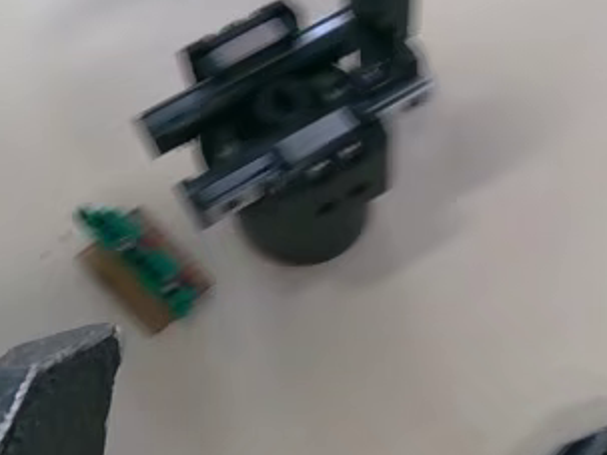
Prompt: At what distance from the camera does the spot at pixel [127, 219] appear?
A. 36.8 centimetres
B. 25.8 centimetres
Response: B

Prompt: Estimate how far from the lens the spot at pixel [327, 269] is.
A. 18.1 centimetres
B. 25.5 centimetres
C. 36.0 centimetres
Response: B

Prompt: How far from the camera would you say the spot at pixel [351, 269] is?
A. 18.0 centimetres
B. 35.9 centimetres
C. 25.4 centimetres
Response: C

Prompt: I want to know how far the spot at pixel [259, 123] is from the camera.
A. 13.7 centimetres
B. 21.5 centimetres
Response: B

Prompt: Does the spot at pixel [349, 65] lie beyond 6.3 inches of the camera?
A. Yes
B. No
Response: A

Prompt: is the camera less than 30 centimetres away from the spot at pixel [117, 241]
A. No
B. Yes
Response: B

